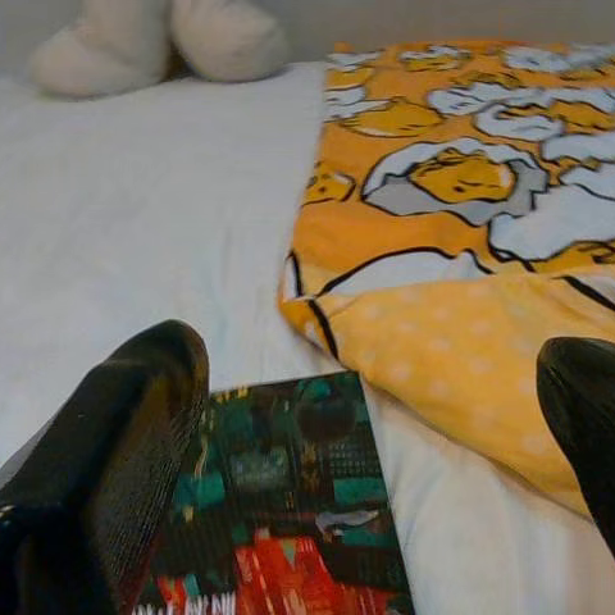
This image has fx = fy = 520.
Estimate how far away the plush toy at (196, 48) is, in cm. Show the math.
True span: about 46.0 cm
Edge pixels: (39, 48), (287, 48)
Span in pixels = 287 - 39 = 248 px
Depth = focal length * true span / span in pixels = 520 * 46.0 / 248 = 96.5 cm
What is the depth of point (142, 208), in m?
0.56
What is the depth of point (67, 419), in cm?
6.7
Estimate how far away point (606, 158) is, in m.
0.55
